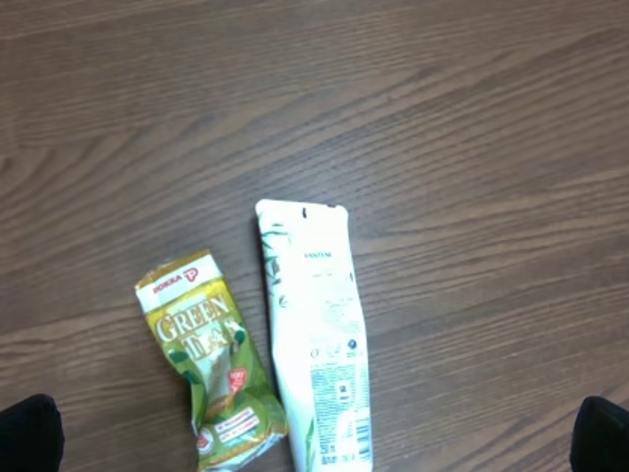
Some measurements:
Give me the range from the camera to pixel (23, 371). 12.6 inches
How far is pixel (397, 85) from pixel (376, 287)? 6.4 inches
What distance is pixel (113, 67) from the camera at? 14.4 inches
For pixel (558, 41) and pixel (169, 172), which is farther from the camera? Pixel (558, 41)
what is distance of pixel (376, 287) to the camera 14.3 inches
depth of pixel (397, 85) 15.5 inches
